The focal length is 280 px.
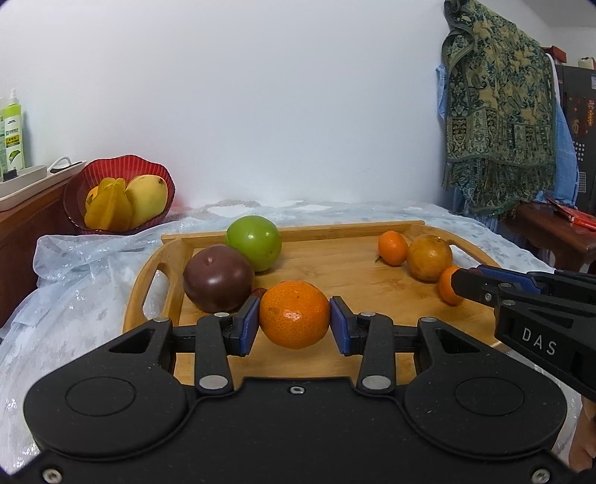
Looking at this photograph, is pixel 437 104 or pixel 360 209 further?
pixel 437 104

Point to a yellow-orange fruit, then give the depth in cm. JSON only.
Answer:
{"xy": [428, 256], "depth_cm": 26.5}

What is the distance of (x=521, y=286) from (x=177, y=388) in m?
0.186

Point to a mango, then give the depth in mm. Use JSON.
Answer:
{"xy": [147, 198], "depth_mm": 398}

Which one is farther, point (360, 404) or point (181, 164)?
point (181, 164)

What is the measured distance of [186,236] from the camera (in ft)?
1.081

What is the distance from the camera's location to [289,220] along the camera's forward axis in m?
0.480

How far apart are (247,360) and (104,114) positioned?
0.617 m

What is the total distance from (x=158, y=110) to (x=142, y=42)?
0.178m

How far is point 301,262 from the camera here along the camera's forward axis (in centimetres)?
31.8

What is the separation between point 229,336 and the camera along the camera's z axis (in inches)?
4.02

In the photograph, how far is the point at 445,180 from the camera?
67.7 cm

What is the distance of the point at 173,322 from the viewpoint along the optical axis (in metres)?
0.209

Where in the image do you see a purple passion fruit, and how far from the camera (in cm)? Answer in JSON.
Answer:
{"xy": [218, 277], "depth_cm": 21.9}

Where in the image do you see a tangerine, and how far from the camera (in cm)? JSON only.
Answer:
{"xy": [294, 315], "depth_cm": 13.4}

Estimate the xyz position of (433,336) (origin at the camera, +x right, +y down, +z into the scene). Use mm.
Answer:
(46, 35, 81)

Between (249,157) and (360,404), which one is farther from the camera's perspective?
(249,157)

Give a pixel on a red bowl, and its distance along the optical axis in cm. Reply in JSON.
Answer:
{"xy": [76, 185], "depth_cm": 39.0}

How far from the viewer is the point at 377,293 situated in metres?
0.265

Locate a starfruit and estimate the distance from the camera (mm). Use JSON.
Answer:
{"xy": [108, 208], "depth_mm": 347}

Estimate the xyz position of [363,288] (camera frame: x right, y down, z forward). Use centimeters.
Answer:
(6.7, 5.5, 27.2)

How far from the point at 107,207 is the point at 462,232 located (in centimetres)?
60.8

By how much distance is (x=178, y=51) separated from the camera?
0.470m
